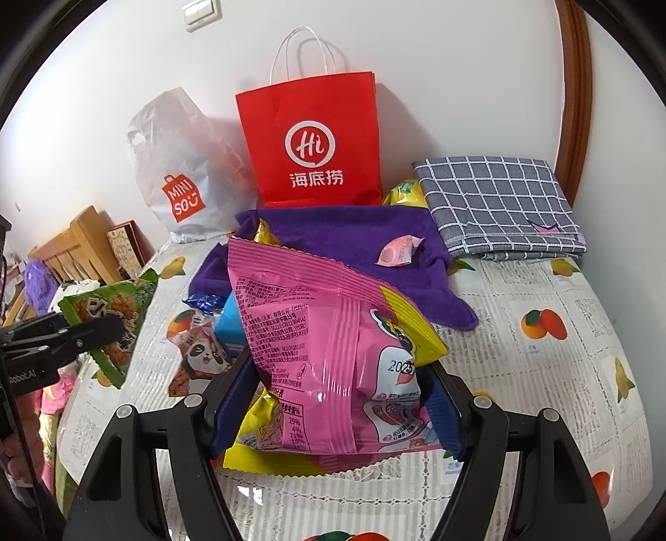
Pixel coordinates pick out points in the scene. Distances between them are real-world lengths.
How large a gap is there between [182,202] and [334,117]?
1.090ft

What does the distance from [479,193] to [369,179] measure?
0.691ft

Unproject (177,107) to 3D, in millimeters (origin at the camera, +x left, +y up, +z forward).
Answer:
(276, 303, 298)

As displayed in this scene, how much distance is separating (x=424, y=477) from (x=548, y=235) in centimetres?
42.9

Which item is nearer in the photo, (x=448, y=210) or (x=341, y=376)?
(x=341, y=376)

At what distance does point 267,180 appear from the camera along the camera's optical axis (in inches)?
17.01

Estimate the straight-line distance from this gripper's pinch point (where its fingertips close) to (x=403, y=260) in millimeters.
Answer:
239

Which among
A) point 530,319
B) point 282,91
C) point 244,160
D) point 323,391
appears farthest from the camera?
point 244,160

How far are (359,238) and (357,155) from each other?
0.140 m

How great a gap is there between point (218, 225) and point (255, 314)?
0.450m

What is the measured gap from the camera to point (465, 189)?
410mm

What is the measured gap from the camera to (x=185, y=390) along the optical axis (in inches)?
7.00

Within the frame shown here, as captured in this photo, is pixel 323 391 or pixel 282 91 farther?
pixel 282 91

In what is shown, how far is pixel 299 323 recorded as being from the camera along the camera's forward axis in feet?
0.282

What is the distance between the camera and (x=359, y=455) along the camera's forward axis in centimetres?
9.1

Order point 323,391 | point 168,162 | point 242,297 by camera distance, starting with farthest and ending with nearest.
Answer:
point 168,162
point 242,297
point 323,391

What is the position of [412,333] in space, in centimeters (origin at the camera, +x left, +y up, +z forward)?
(-2.7, -1.8, 9.1)

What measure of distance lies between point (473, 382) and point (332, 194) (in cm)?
36.8

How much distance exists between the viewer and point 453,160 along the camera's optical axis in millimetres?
428

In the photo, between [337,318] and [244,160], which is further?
[244,160]

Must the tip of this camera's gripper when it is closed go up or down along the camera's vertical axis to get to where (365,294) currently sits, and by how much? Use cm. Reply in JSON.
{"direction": "up", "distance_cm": 3.3}

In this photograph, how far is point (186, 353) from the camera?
0.196 meters

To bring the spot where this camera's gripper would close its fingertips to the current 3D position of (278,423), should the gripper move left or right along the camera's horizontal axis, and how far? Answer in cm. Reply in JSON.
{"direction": "left", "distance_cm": 2.3}

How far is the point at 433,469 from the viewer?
0.549 feet

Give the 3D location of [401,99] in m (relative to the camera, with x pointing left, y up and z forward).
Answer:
(-0.123, 0.355, 0.391)

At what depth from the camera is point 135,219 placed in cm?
63.8

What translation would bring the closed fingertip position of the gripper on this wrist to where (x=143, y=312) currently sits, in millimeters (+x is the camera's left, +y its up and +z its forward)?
(142, 15, 16)
